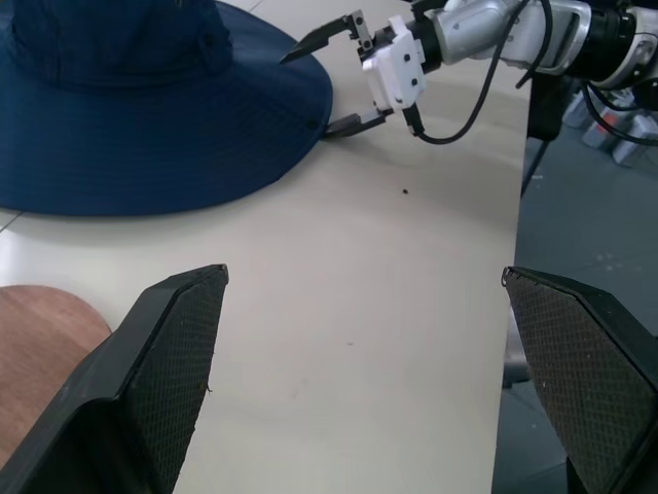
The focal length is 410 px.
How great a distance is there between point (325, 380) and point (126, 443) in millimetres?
206

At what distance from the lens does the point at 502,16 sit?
1.072 ft

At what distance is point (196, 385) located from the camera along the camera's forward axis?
0.079 metres

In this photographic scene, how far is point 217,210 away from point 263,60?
0.613 ft

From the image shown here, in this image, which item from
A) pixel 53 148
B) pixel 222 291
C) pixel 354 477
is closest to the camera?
pixel 222 291

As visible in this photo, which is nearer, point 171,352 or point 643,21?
point 171,352

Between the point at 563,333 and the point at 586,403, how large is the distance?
13 mm

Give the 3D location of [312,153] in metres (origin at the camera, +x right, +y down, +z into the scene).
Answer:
(-0.013, -0.089, 0.376)

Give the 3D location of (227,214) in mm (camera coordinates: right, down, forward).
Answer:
(-78, -28, 323)

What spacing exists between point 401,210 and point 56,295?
0.264m

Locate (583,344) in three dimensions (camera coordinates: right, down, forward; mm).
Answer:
(46, 17, 71)

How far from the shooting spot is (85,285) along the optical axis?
27.4 centimetres

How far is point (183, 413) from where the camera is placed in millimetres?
73

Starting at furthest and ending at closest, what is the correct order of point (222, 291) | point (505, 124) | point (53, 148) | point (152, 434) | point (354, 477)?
point (505, 124), point (53, 148), point (354, 477), point (222, 291), point (152, 434)

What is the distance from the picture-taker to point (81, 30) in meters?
0.300

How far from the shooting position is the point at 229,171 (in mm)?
338

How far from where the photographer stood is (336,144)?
38.8 centimetres

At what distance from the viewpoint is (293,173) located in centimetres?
35.9

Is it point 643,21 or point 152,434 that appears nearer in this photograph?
point 152,434

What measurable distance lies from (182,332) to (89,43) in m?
0.330

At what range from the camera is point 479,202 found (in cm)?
37.0

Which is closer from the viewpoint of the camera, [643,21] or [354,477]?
[354,477]
